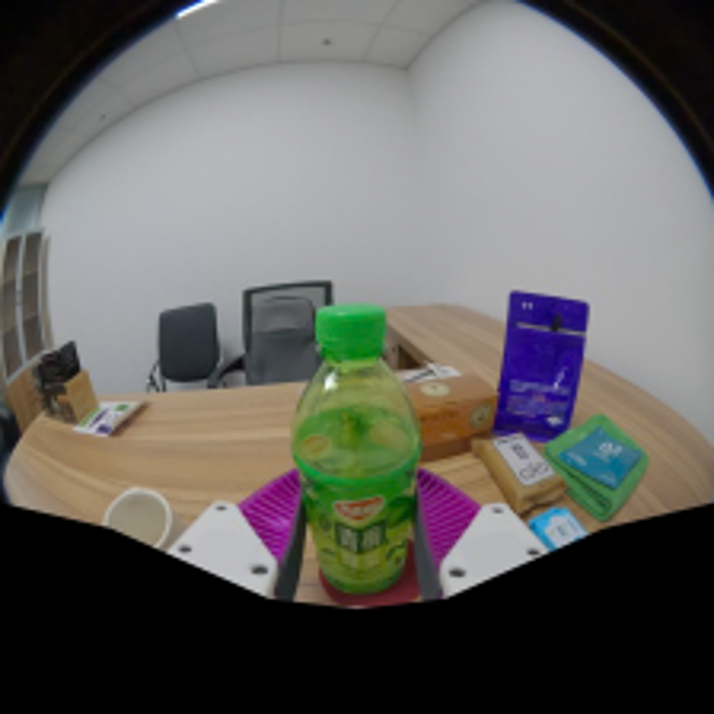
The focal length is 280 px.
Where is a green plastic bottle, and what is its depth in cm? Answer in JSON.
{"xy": [358, 447], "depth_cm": 9.3}
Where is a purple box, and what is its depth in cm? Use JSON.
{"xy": [543, 361], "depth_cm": 30.0}
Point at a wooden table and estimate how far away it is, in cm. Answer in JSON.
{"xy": [224, 431], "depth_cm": 37.2}
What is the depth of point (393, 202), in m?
1.46
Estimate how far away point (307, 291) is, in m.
1.22
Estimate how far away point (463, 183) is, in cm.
107.8
